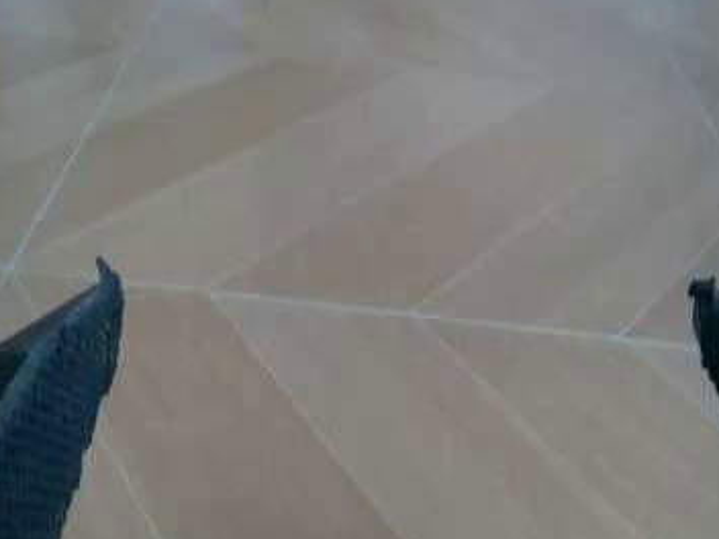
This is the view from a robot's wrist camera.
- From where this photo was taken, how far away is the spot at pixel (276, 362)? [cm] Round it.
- 60 centimeters
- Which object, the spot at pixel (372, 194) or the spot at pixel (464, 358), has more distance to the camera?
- the spot at pixel (372, 194)
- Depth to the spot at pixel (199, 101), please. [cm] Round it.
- 88 centimeters
